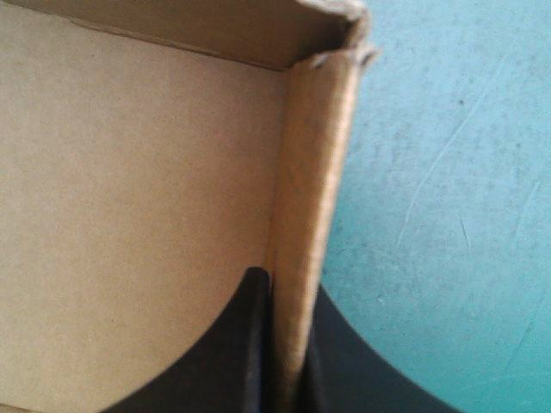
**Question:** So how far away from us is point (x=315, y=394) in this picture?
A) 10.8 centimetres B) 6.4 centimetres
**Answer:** B) 6.4 centimetres

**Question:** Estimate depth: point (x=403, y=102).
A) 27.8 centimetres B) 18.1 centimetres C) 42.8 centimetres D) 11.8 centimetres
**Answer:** B) 18.1 centimetres

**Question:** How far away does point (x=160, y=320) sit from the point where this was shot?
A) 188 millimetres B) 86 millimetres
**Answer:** A) 188 millimetres

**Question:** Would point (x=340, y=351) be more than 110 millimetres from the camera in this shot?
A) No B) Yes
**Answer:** A) No

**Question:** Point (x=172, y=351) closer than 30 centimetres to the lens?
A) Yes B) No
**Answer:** A) Yes

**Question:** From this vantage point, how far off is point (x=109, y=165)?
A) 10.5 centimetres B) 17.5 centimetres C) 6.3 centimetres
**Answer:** B) 17.5 centimetres

